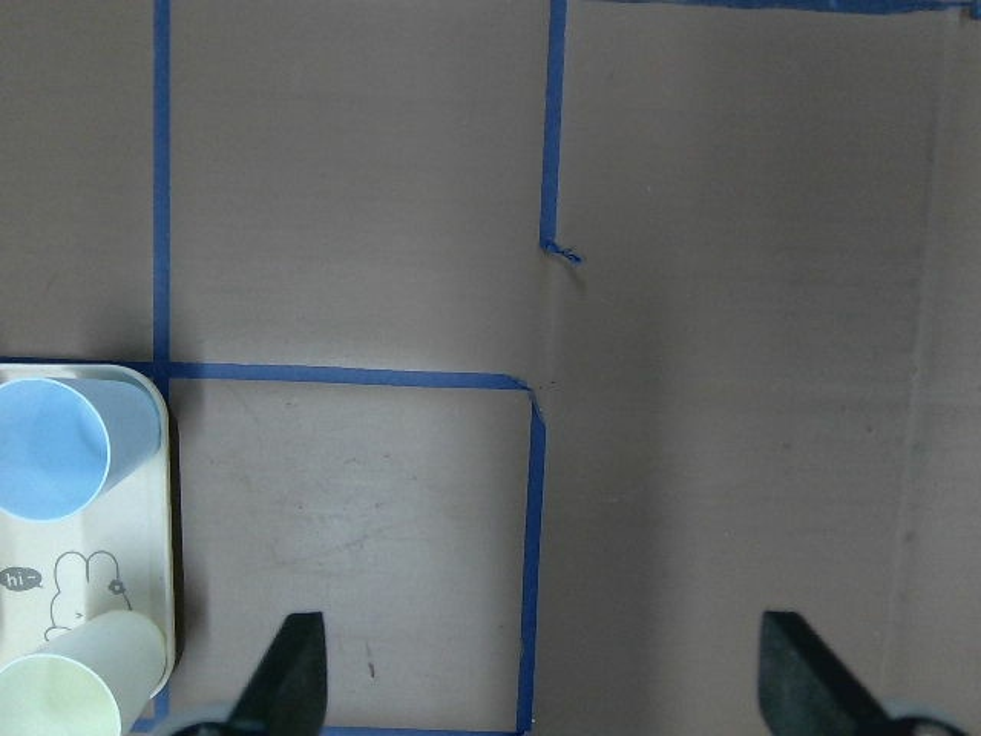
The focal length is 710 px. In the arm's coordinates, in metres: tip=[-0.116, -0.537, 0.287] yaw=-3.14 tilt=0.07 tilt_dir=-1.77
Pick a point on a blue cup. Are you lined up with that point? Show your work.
Blue cup: pixel (54, 446)
Going straight down, the gripper lands at: (511, 441)
Error right in the picture ≈ -0.277 m
Error up in the picture ≈ 0.005 m
Picture right, in the arm's axes = (cos(yaw), sin(yaw)) = (cos(-3.14), sin(-3.14)) = (-1.000, -0.002)
Picture up, in the arm's axes = (-sin(yaw), cos(yaw)) = (0.002, -1.000)
Move = error right × picture right + error up × picture up = -0.277 × (-1.000, -0.002) + 0.005 × (0.002, -1.000) = (0.277, -0.004) m
New position = tip + move = (-0.116, -0.537) + (0.277, -0.004) = (0.161, -0.541) m
Length of the move = √(0.277² + (-0.004)²) = 0.277 m
Lined up (within 0.02 m)? 0.277 ≥ 0.02, so no
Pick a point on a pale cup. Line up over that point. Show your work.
Pale cup: pixel (69, 696)
Going straight down, the gripper lands at: (511, 441)
Error right in the picture ≈ -0.280 m
Error up in the picture ≈ -0.155 m
Picture right, in the arm's axes = (cos(yaw), sin(yaw)) = (cos(-3.14), sin(-3.14)) = (-1.000, -0.002)
Picture up, in the arm's axes = (-sin(yaw), cos(yaw)) = (0.002, -1.000)
Move = error right × picture right + error up × picture up = -0.280 × (-1.000, -0.002) + (-0.155) × (0.002, -1.000) = (0.280, 0.156) m
New position = tip + move = (-0.116, -0.537) + (0.280, 0.156) = (0.164, -0.381) m
Length of the move = √(0.280² + 0.156²) = 0.321 m
Lined up before the move (within 0.02 m)? 0.321 ≥ 0.02, so no
